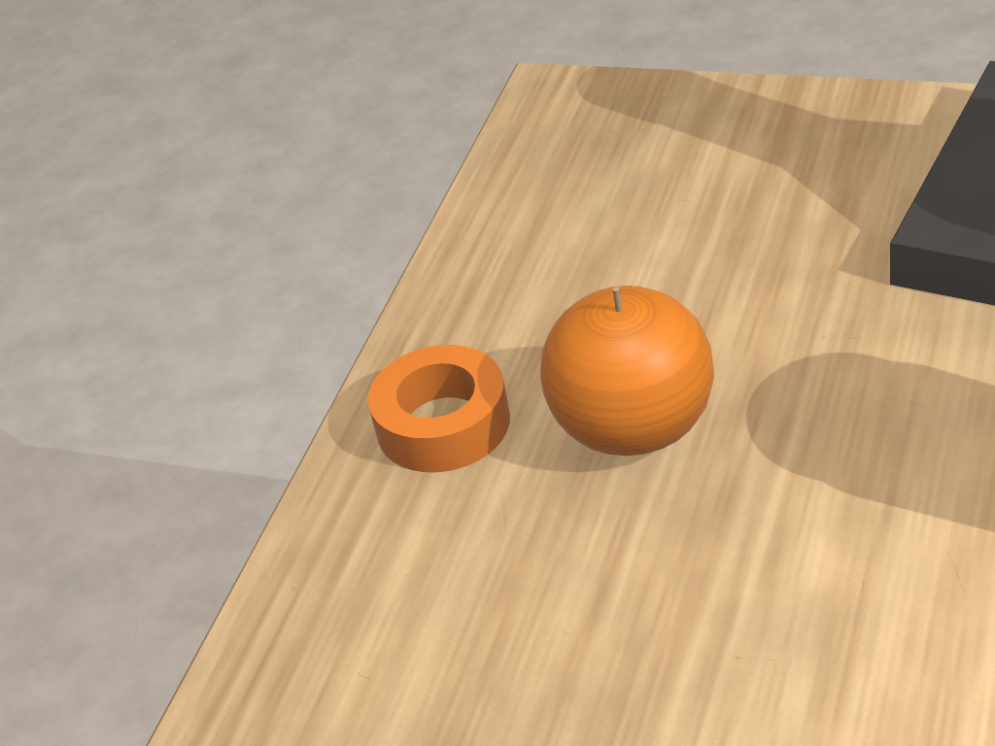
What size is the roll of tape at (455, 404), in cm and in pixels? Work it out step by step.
Physical size ≈ 5.3 cm
Edges: (374, 421), (505, 395)
Apparent size = √((505 - 374)² + (421 - 395)²) = 134 px
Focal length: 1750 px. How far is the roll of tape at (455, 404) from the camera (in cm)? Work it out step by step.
Depth = focal length · physical size / apparent size = 1750 · 5.3 / 134 = 69.2 cm
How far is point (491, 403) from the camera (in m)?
0.69
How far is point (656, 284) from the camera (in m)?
0.76
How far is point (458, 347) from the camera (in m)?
0.72
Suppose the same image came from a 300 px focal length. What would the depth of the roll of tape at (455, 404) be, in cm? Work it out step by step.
Depth = focal length · physical size / apparent size = 300 · 5.3 / 134 = 11.9 cm
